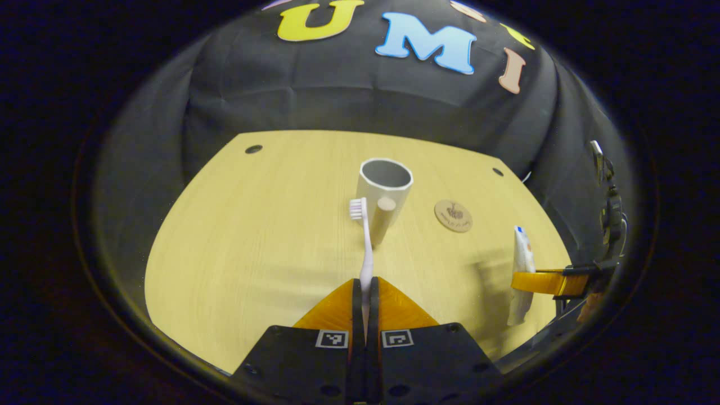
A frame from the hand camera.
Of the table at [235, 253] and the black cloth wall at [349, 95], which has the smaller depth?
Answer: The table
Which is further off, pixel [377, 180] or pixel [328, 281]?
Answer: Pixel [377, 180]
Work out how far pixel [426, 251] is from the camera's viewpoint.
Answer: 28.2 cm
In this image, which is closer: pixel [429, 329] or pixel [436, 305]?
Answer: Pixel [429, 329]
